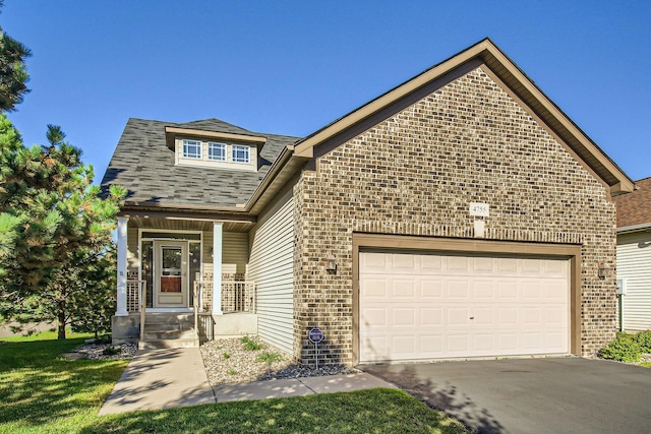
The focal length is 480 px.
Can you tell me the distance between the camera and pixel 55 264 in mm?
8117

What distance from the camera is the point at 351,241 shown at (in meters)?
9.25

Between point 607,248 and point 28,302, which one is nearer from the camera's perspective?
point 607,248

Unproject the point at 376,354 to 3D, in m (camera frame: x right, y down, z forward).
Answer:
(1.01, 2.69, 9.38)

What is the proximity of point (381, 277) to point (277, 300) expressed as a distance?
9.46 ft

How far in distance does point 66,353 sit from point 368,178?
8.18 metres

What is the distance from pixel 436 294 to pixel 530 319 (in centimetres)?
237

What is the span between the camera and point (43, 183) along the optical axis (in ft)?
30.3

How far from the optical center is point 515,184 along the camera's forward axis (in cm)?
1046

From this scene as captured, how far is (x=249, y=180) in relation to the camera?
1577 cm

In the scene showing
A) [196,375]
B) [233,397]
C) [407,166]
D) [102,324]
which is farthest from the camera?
[102,324]

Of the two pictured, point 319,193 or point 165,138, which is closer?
point 319,193

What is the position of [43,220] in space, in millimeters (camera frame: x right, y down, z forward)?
(-4109, 44, 6973)

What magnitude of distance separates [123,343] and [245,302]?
366 centimetres

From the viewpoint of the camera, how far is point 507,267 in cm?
1045

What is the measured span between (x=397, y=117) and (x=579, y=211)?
4.81m

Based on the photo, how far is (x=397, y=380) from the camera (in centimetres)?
778

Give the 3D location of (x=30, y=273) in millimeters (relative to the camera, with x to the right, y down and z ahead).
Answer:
(-4658, 898, 7551)

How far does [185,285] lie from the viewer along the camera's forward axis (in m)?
15.0

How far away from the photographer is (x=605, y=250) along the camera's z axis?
1098 centimetres

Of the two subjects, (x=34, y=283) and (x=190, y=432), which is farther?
(x=34, y=283)

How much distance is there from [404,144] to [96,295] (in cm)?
1099

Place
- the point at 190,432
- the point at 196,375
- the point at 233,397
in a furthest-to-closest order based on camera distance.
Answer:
the point at 196,375, the point at 233,397, the point at 190,432
